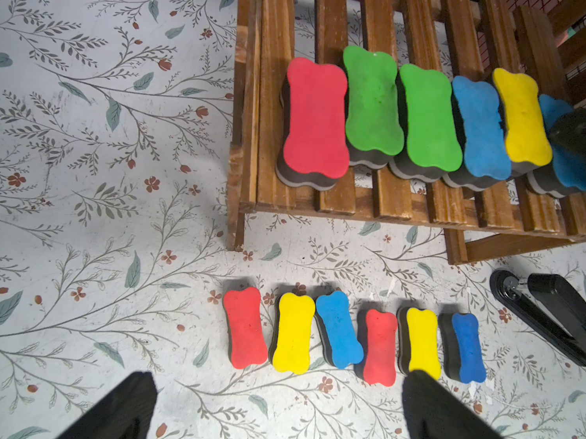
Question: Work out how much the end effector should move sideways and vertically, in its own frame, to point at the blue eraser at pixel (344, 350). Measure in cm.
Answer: 7.2 cm right, 13.4 cm down

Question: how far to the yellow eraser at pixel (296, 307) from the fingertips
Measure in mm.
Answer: ~180 mm

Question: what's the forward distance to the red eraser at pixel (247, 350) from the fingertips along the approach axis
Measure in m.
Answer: ~0.117 m

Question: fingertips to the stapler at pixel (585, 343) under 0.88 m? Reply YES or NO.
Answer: YES

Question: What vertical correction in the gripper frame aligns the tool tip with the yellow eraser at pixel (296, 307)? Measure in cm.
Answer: 9.8 cm down

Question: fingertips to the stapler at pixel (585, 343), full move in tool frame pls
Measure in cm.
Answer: 37.6 cm right, 16.6 cm down, 16.6 cm forward

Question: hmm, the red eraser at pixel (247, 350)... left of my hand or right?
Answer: Left

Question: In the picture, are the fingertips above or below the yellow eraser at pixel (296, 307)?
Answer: Below

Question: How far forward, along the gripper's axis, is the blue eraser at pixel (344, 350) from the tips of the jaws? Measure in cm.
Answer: ~13.0 cm

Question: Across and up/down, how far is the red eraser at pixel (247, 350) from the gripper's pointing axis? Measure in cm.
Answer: 2.6 cm left, 11.8 cm down

